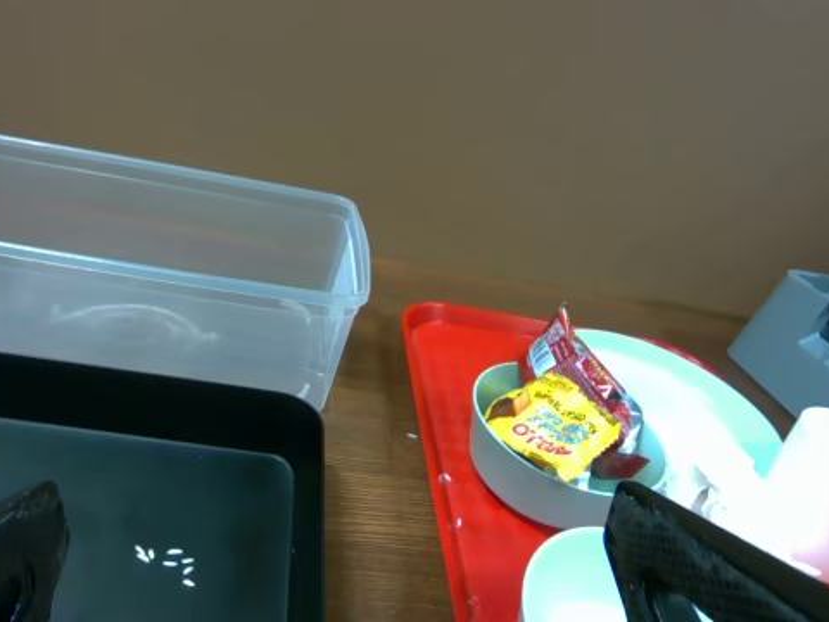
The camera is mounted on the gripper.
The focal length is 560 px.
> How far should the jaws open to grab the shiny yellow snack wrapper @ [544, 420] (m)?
about 0.060 meters
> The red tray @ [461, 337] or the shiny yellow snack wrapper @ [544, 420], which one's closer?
the shiny yellow snack wrapper
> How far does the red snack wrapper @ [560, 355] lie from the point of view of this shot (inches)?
about 14.4 inches
